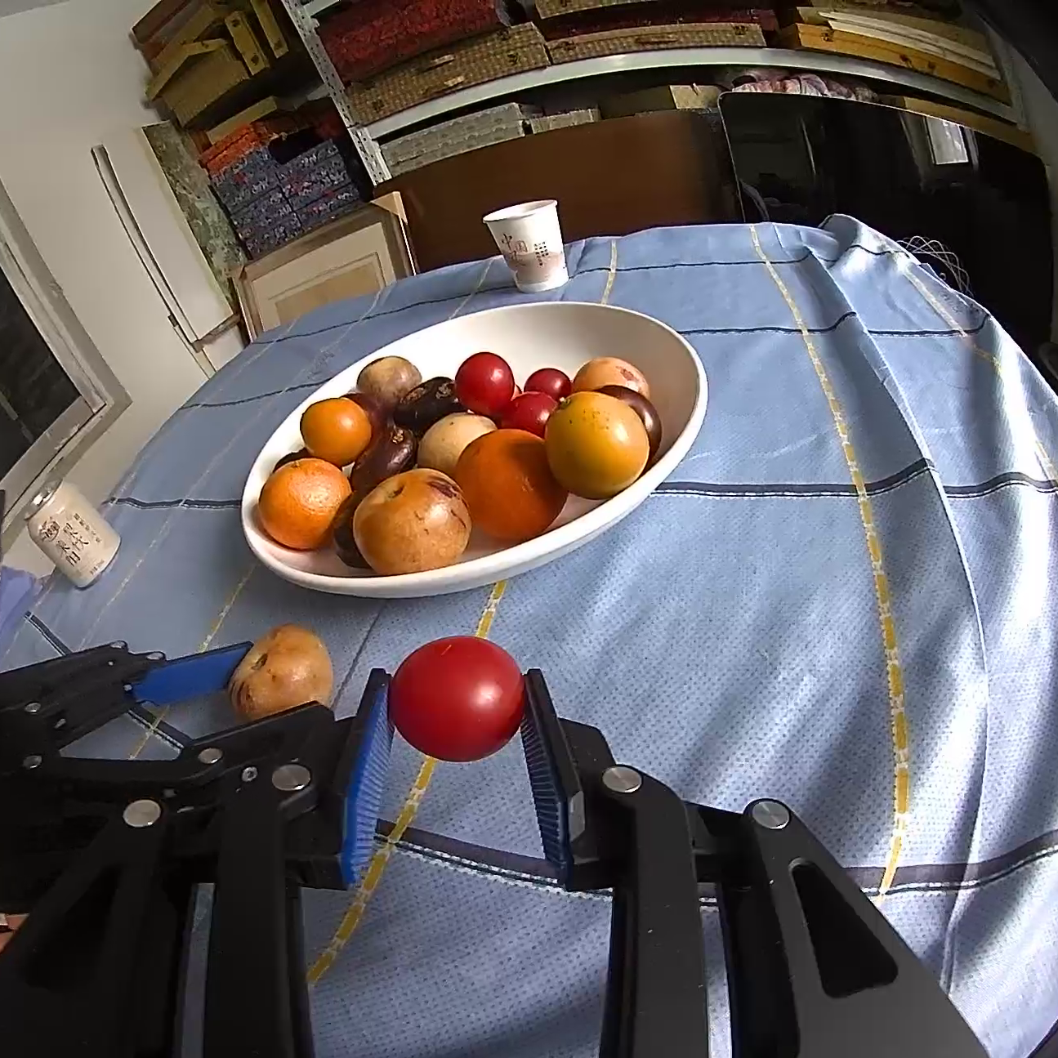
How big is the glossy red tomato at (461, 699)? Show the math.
True size ≈ 3.1 cm
Edge pixels: (388, 699), (526, 699)
Apparent size = 526 - 388 = 138 px
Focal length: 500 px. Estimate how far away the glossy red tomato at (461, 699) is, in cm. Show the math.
Depth = focal length * true size / apparent size = 500 * 3.1 / 138 = 11.2 cm
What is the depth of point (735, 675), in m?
0.148
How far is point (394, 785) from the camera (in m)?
0.165
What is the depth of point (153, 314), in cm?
120.3
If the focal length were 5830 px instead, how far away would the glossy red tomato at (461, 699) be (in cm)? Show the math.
Depth = focal length * true size / apparent size = 5830 * 3.1 / 138 = 131.0 cm
